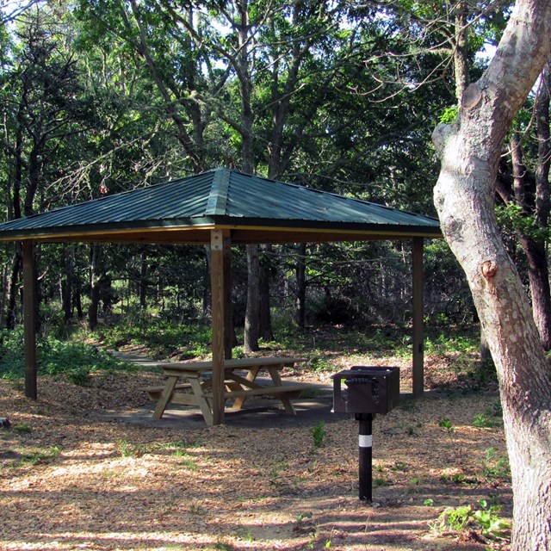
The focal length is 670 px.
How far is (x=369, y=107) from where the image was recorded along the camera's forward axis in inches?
667

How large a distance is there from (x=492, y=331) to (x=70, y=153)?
1673 cm

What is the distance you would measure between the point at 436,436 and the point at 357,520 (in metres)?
2.96

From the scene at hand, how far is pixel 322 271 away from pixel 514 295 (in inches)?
682

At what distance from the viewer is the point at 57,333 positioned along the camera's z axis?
66.3ft

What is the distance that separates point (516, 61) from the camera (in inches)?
156

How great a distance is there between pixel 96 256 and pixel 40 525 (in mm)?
16919

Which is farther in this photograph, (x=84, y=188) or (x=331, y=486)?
(x=84, y=188)

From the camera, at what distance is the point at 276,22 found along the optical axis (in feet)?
52.2

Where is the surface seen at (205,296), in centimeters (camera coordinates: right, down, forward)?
(-245, 74, 2348)

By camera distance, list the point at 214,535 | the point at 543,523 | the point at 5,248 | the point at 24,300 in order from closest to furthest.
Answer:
the point at 543,523 → the point at 214,535 → the point at 24,300 → the point at 5,248

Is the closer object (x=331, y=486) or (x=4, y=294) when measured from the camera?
(x=331, y=486)

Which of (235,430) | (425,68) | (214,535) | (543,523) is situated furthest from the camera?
(425,68)

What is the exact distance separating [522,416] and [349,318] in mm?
17908

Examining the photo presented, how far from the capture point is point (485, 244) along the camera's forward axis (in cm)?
354

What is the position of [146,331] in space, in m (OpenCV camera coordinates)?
(-3.92, 1.72, 20.47)

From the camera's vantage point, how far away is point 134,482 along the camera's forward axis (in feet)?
17.9

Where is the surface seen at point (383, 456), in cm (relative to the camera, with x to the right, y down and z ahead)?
(99, 166, 618)

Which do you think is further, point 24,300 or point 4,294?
point 4,294

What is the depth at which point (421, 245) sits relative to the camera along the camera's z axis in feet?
32.2

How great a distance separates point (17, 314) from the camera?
22375mm

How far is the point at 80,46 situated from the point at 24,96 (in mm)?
2112

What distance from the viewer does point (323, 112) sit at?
18.0 m
